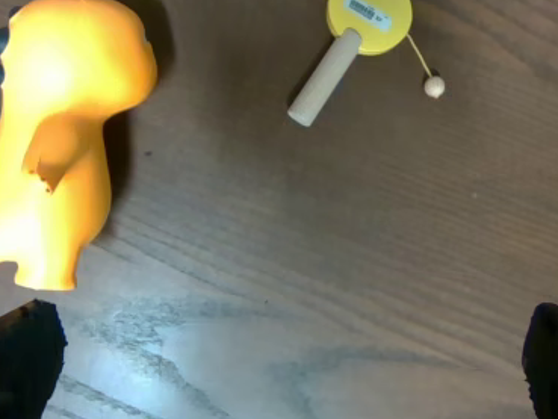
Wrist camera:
How much distance separates the camera from the barcode label at (354, 3)?
Answer: I'd say 28.0 cm.
For alignment with the yellow dinosaur at (76, 71), is a rightward move of the end effector required? Yes or no?
Answer: no
Robot self-check: advance 20 cm in gripper direction; still short of the yellow dinosaur at (76, 71)? Yes or no?
Answer: no
How far left or right of the fingertips is the barcode label at (354, 3)?
Answer: Approximately 3.9 cm to the right.
how about the yellow dinosaur at (76, 71), up or down from the gripper axis in the gripper cam?
Answer: Shift up.
In the end effector frame, what up/down move lines me up with the barcode label at (354, 3)?
Answer: Nudge it 2.7 cm up.
